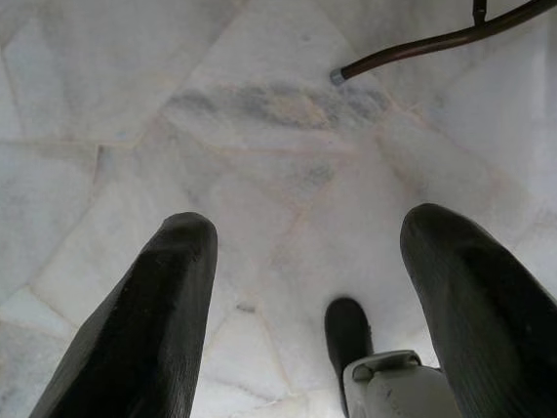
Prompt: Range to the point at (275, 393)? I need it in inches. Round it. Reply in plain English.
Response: The range from the camera to the point at (275, 393) is 25 in.

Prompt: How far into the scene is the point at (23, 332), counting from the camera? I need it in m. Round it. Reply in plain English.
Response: Relative to the camera, the point at (23, 332) sits at a depth of 0.69 m.

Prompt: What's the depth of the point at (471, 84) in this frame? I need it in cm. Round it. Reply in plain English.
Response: In camera coordinates, the point at (471, 84) has a depth of 67 cm.

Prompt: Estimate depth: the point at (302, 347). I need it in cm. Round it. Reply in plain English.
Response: In camera coordinates, the point at (302, 347) has a depth of 65 cm.

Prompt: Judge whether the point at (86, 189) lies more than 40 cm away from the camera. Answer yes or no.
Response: Yes.

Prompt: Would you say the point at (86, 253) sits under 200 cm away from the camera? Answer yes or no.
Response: Yes.

